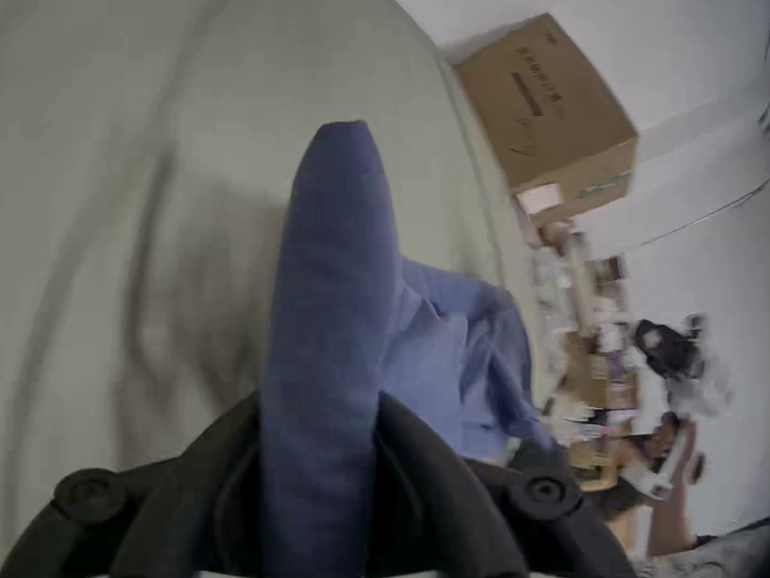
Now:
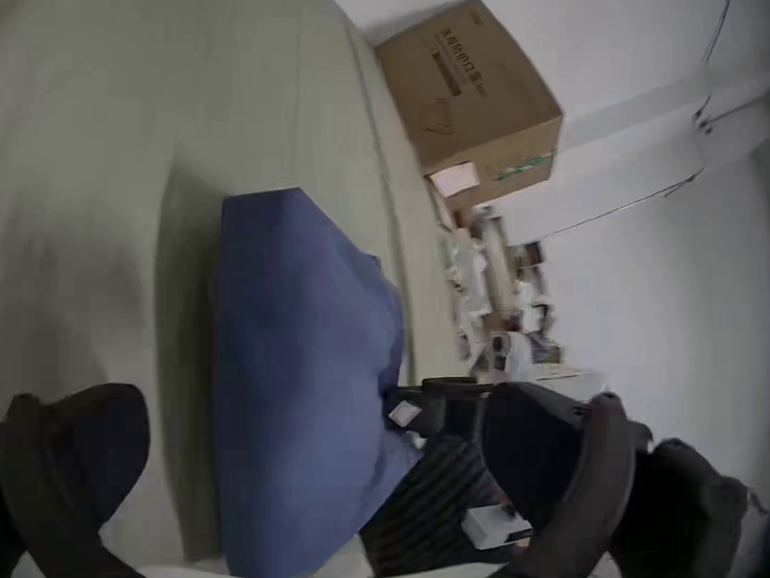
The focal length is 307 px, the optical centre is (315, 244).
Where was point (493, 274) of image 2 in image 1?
[578, 291]
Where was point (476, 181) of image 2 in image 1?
[560, 200]
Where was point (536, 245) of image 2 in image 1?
[616, 260]
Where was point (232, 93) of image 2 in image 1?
[385, 157]
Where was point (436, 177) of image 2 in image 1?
[522, 195]
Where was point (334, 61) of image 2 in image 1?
[435, 100]
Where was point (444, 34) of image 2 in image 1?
[521, 54]
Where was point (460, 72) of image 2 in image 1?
[540, 93]
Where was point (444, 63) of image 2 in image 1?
[524, 83]
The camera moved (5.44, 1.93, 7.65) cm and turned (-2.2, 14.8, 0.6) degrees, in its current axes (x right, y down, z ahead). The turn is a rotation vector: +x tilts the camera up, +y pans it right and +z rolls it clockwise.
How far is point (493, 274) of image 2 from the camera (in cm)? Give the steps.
In image 1: (578, 291)
Lens distortion: too large to triangulate
Depth by eye ≈ 125.7 cm
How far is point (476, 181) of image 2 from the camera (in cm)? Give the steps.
In image 1: (560, 200)
Lens distortion: too large to triangulate
Depth by eye ≈ 101.2 cm
